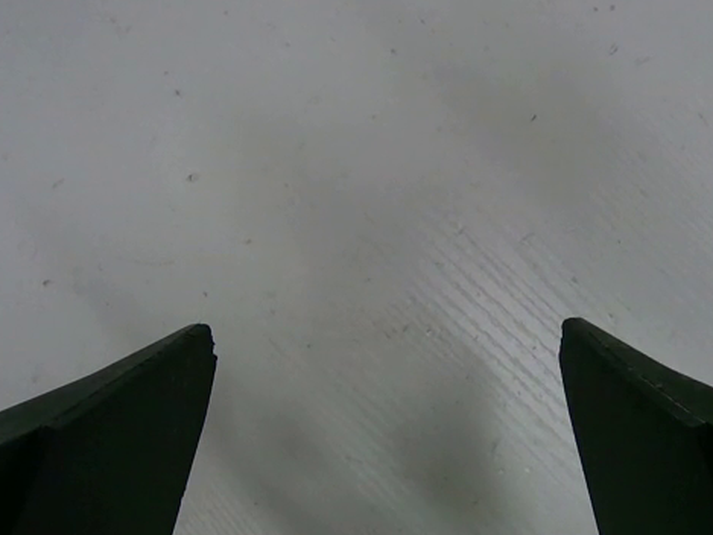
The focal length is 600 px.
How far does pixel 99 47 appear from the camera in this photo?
23.9 cm

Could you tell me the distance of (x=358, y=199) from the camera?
0.221m

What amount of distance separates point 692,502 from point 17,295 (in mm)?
221

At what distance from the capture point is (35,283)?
0.223 metres

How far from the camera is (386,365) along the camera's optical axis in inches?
8.24

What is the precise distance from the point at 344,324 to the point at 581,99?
0.406 feet

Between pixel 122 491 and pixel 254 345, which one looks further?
pixel 254 345

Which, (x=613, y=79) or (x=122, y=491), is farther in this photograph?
(x=613, y=79)

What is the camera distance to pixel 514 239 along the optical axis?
21.4 cm

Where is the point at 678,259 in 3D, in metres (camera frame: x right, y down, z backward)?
(0.117, -0.003, -0.209)

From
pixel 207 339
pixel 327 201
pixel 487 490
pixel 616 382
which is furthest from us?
pixel 327 201

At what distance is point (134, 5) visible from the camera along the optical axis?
24.2cm

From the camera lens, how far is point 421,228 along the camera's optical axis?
217 millimetres

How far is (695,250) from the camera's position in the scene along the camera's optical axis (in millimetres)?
209

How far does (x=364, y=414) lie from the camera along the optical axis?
0.207 m

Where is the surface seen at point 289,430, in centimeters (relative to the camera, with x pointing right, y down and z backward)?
(-2.2, 5.6, -20.8)

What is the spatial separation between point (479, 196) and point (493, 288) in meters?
0.034

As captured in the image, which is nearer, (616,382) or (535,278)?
(616,382)

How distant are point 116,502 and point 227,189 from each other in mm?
139

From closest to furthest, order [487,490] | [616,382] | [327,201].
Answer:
1. [616,382]
2. [487,490]
3. [327,201]

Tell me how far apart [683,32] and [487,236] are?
0.381 ft

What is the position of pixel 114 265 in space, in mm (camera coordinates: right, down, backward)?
(-86, -1, -222)

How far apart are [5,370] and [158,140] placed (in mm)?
97
